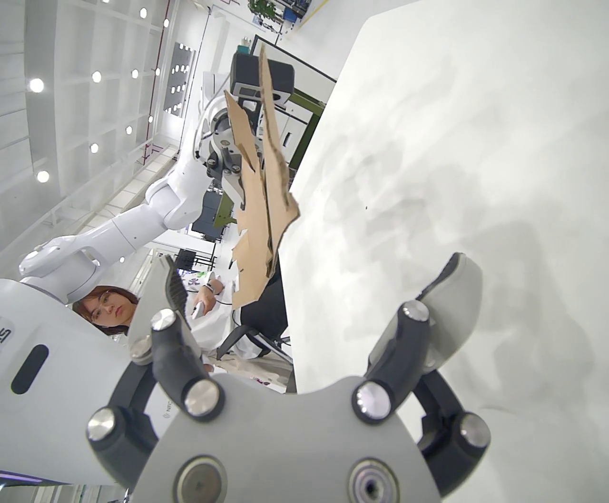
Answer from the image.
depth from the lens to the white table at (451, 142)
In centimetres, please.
The depth is 22.5 cm.
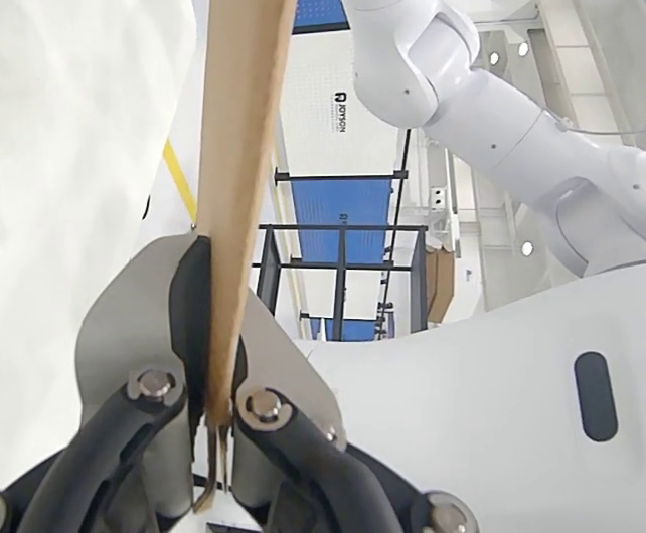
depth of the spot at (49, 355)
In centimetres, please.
The depth is 32.0 cm.
